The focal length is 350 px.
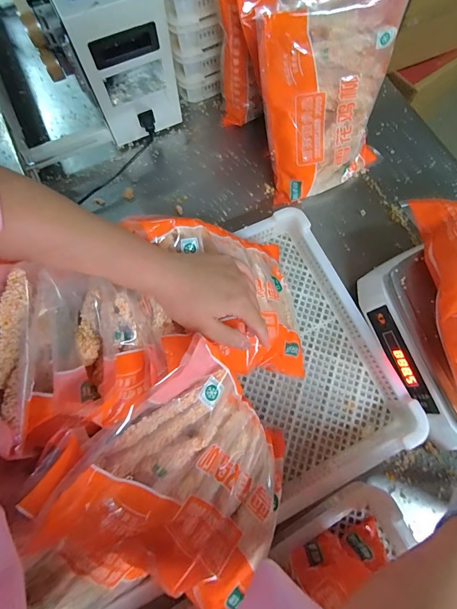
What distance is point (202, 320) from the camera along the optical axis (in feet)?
1.18

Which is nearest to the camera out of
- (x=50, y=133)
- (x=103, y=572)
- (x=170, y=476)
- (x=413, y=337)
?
(x=170, y=476)

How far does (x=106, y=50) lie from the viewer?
451 mm

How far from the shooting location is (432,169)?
65.5 centimetres

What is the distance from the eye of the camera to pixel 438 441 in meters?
0.50

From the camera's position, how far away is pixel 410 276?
494 mm

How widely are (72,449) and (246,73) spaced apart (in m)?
0.60

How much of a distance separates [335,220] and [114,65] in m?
0.46

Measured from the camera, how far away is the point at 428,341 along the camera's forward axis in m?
0.48

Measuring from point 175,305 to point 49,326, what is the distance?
13.1 cm

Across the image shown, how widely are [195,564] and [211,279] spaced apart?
0.29 metres

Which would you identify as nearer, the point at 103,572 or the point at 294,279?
the point at 103,572

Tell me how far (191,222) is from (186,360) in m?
0.18

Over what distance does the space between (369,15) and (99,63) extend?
0.39 m

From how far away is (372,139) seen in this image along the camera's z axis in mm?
665

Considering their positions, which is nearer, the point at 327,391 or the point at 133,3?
the point at 133,3

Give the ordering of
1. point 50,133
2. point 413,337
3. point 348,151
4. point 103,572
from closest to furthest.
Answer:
1. point 103,572
2. point 413,337
3. point 348,151
4. point 50,133

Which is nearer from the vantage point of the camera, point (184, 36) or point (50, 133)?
point (184, 36)

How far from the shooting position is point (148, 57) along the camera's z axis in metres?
0.49

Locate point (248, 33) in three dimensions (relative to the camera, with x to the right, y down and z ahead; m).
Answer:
(0.031, -0.407, 0.460)

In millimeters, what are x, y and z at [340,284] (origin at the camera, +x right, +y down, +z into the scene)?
(187, -39, 578)

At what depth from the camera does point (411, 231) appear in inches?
24.48

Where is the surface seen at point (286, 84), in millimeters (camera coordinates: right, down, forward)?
(86, -328, 467)
